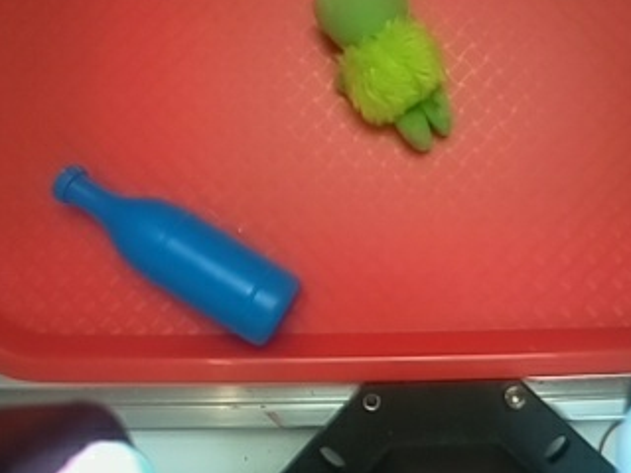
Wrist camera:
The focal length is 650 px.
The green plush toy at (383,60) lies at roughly 10.0 inches from the camera.
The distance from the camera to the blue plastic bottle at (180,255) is 10.5 inches.
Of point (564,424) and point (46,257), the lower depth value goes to point (564,424).
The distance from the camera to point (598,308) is 10.8 inches.
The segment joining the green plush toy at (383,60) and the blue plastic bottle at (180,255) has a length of 4.4 inches.
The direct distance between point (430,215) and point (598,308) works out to 3.3 inches.
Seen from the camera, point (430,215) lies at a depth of 11.1 inches.
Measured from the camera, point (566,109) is 10.9 inches away.
